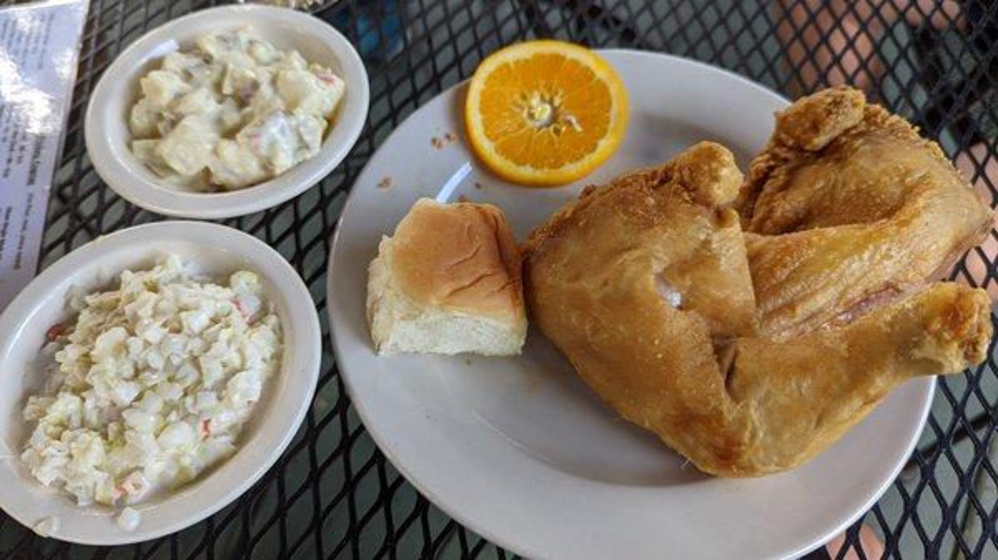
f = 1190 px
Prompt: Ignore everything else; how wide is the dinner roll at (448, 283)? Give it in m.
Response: 0.07 metres

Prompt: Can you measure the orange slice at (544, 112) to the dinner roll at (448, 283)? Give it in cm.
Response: 12 centimetres

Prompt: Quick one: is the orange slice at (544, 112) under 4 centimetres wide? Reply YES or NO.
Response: NO

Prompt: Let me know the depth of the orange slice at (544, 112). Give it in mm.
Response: 564 millimetres

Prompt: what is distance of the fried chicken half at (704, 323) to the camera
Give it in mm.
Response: 469 millimetres

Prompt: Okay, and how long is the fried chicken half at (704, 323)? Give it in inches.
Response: 7 inches

